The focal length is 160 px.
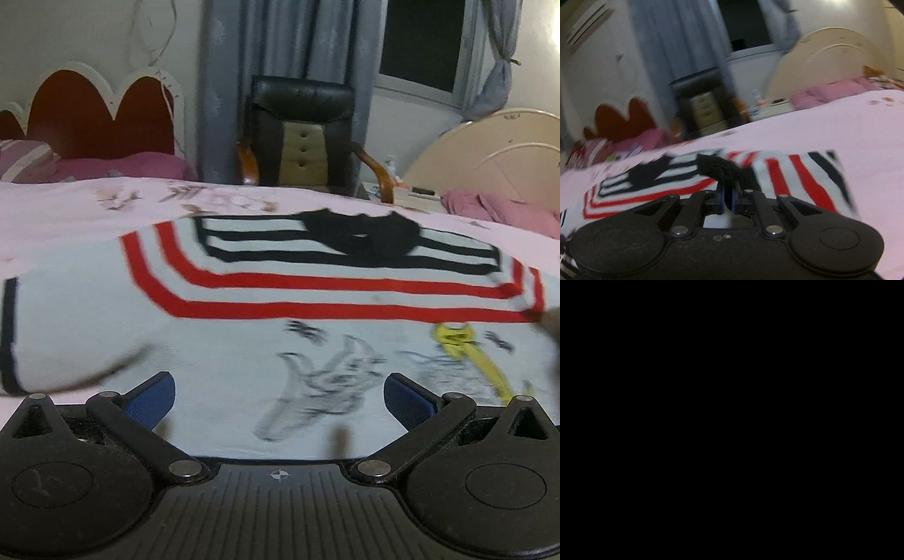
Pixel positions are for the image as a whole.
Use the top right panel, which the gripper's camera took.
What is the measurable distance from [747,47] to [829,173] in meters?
1.504

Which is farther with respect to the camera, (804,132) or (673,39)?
(673,39)

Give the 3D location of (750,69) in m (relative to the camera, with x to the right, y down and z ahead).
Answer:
(0.214, -0.750, 1.405)

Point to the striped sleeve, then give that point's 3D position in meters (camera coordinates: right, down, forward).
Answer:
[803,179], at (0.113, 0.048, 0.219)

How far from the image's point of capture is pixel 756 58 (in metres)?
1.357

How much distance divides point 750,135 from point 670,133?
1465 mm

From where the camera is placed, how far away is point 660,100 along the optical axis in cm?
140.6

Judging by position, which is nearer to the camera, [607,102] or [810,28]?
[810,28]

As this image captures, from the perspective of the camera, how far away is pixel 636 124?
5.133ft

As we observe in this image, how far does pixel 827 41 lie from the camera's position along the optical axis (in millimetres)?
1097

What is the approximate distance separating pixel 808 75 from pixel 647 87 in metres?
1.639

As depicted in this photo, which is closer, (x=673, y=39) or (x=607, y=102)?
(x=673, y=39)

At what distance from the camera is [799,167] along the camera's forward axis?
24.0cm

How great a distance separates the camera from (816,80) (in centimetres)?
131.7

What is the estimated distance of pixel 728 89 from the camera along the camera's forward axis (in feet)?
4.355

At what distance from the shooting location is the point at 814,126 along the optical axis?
0.318 metres

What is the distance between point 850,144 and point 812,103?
115.7cm

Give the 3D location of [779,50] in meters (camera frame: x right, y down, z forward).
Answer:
(0.504, -0.944, 1.308)
